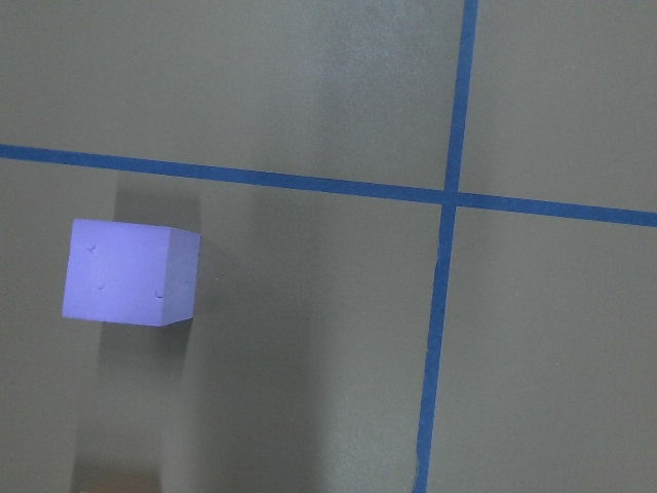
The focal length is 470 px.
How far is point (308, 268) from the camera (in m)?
0.342
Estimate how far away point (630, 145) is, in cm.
33.8
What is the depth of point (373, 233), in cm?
34.1
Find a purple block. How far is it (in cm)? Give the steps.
Position in the image: (130, 274)
Opposite edges: (67, 267), (195, 280)
Size in pixels = √((195 - 67)² + (280 - 267)²) = 129 px
True size ≈ 8.0 cm
Distance = focal length · true size / size in pixels = 470 · 8.0 / 129 = 29.1 cm
